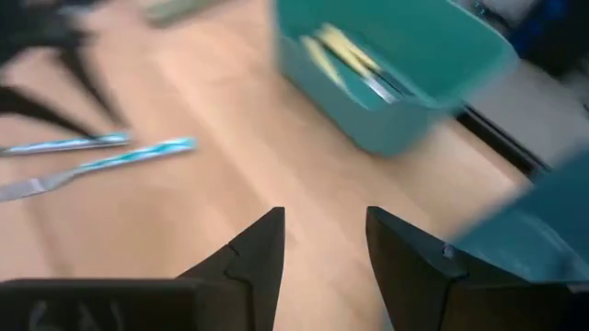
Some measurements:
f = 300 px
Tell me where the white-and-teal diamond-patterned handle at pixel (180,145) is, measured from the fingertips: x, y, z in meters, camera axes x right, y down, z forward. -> (-0.147, -0.043, 0.241)
